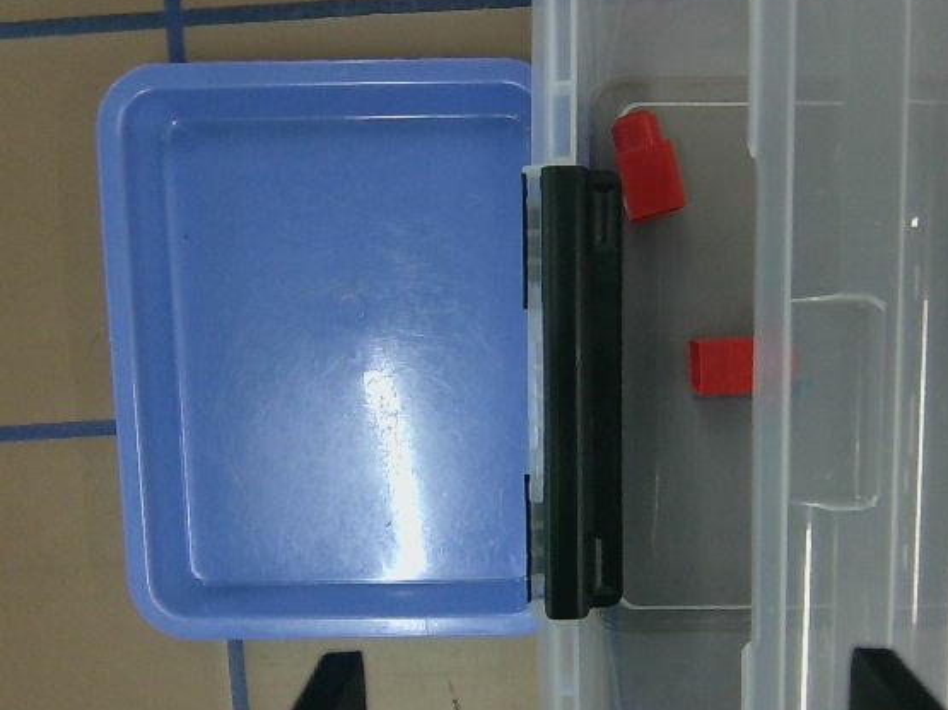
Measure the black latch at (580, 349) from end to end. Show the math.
True span ≈ 17.7 cm
Edges: (580, 168), (580, 616)
Span in pixels = 616 − 168 = 448 px
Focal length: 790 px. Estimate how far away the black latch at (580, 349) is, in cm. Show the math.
Depth = focal length × true span ÷ span in pixels = 790 × 17.7 ÷ 448 = 31.2 cm
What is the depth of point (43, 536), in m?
0.492
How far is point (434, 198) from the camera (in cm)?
47.0
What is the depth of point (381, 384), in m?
0.481
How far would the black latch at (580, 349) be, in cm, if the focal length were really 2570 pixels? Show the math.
Depth = focal length × true span ÷ span in pixels = 2570 × 17.7 ÷ 448 = 101.5 cm
